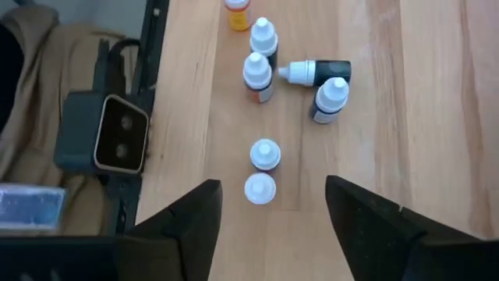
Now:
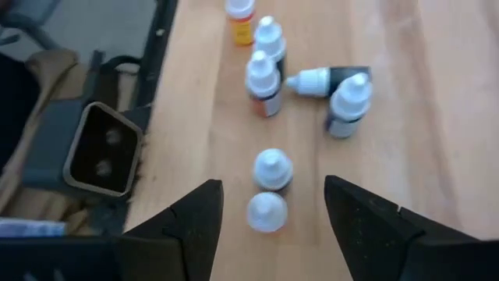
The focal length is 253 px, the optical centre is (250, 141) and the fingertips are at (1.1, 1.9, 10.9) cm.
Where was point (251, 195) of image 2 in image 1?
[247, 174]
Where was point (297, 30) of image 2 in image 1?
[289, 19]
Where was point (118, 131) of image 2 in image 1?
[130, 117]
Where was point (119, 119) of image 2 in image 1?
[131, 107]
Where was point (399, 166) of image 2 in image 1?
[368, 148]
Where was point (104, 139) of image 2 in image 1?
[119, 125]
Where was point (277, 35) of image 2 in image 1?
[271, 34]
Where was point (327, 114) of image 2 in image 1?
[312, 103]
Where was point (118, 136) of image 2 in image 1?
[130, 122]
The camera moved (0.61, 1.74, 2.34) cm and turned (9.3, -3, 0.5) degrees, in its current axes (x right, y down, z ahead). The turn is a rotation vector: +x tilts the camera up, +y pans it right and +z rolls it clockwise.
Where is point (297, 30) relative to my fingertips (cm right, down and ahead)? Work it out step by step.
In image 1: (289, 19)
Lens distortion: small
With the camera's turn undone = (289, 19) rotated by (-9.3, 3, -0.5) degrees = (299, 65)
Disparity in y = 65 - 30 = 35 px
Pixels from centre = 65 - 141 = -76 px
Depth = (focal length * move down - pixels from centre * move ahead) / disparity = (253 * 1.74 - (-76) * 2.34) / 35 = (440.22 - (-177.84)) / 35 = 618.06 / 35 = 17.7 cm
Right of the camera = (x - centre x) * depth / focal length = (297 - 250) * 17.7 / 253 = 3.3 cm
Down from the camera = (y - centre y) * depth / focal length = (30 - 141) * 17.7 / 253 = -7.8 cm
From the fingertips = (right, down, depth) - fingertips = (3.3, -7.8, 17.7) - (1.1, 1.9, 10.9) = (2.2, -9.7, 6.8) cm
Between the fingers? no
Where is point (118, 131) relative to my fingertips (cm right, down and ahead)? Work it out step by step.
In image 1: (130, 117)
Lens distortion: small
With the camera's turn undone = (130, 117) rotated by (-9.3, 3, -0.5) degrees = (146, 159)
Disparity in x = 146 - 118 = 28 px
Pixels from centre = 146 - 250 = -104 px
Depth = (focal length * move right - pixels from centre * move ahead) / disparity = (253 * 0.61 - (-104) * 2.34) / 28 = (154.33 - (-243.36)) / 28 = 397.69 / 28 = 14.2 cm
Right of the camera = (x - centre x) * depth / focal length = (118 - 250) * 14.2 / 253 = -7.4 cm
Down from the camera = (y - centre y) * depth / focal length = (131 - 141) * 14.2 / 253 = -0.6 cm
From the fingertips = (right, down, depth) - fingertips = (-7.4, -0.6, 14.2) - (1.1, 1.9, 10.9) = (-8.5, -2.5, 3.3) cm
Between the fingers? no
